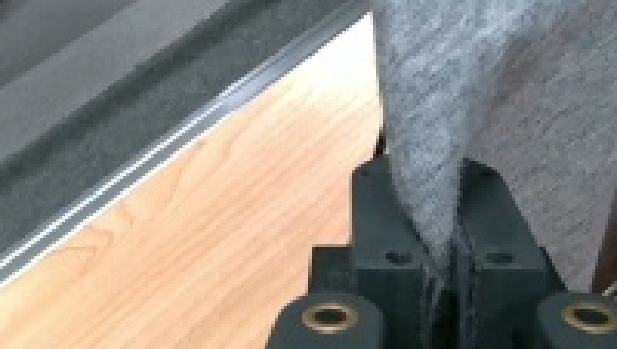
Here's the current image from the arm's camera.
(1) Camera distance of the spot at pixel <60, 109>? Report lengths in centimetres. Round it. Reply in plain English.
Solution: The spot at pixel <60, 109> sits 137cm from the camera.
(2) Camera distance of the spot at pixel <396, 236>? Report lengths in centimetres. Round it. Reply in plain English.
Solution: The spot at pixel <396, 236> sits 8cm from the camera.
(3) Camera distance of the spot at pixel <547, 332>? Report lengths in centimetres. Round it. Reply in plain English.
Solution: The spot at pixel <547, 332> sits 7cm from the camera.
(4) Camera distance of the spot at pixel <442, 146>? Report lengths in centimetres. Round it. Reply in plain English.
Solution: The spot at pixel <442, 146> sits 8cm from the camera.
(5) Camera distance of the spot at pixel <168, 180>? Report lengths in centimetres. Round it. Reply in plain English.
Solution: The spot at pixel <168, 180> sits 38cm from the camera.
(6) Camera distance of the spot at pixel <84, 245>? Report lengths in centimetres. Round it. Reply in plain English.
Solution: The spot at pixel <84, 245> sits 37cm from the camera.
